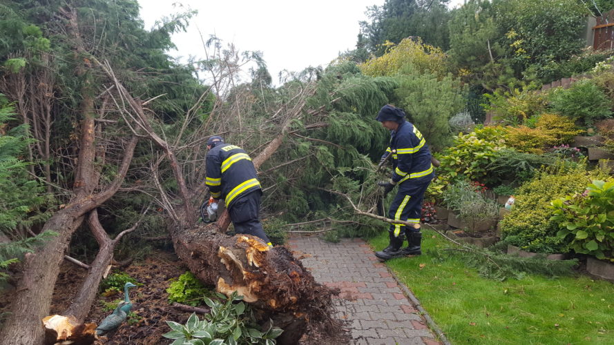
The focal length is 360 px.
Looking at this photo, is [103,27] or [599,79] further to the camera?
[599,79]

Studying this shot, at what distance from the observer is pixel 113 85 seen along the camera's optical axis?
16.7ft

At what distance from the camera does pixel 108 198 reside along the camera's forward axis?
185 inches

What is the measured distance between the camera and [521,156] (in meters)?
5.46

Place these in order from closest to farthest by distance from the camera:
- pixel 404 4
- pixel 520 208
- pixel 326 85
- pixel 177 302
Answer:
1. pixel 177 302
2. pixel 520 208
3. pixel 326 85
4. pixel 404 4

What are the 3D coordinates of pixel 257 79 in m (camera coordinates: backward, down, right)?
(-6.07, -1.56, -0.83)

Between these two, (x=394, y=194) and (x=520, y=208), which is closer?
(x=520, y=208)

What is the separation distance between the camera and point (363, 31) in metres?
31.3

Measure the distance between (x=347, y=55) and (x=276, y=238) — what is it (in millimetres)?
13959

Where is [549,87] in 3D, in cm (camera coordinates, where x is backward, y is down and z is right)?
(-838, -195, 559)

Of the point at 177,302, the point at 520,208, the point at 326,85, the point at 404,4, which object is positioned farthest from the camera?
the point at 404,4

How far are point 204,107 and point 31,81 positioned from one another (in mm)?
2453

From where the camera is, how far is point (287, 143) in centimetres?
626

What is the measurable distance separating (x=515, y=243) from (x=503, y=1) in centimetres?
1053

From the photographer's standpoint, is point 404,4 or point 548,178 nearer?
point 548,178

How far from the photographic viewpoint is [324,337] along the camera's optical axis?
3.04 meters

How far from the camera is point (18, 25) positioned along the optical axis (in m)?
4.04

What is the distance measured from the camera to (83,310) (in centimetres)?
323

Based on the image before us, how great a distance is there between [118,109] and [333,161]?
11.2 ft

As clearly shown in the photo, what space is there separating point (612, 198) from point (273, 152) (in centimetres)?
432

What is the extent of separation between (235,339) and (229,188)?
81.7 inches

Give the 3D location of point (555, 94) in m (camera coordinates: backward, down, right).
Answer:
(-6.74, -1.44, 4.61)

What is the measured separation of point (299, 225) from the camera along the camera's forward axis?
20.7 feet
